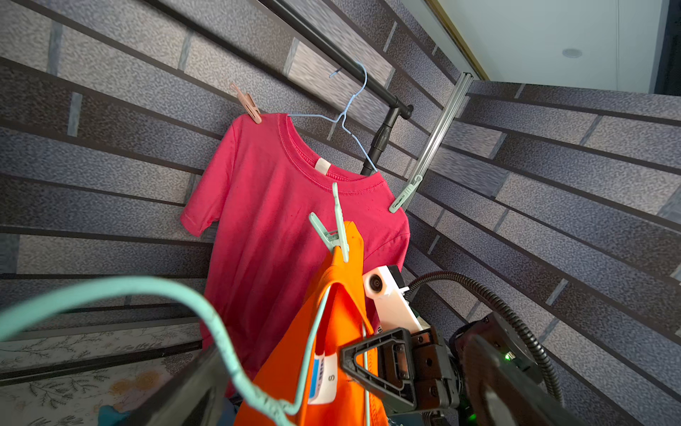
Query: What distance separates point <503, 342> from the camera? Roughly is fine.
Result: 251 millimetres
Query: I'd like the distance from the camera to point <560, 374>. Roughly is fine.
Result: 554 millimetres
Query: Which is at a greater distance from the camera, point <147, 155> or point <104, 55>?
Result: point <147, 155>
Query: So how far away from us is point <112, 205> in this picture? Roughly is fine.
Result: 479 millimetres
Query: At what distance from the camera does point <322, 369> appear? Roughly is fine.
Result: 218 millimetres
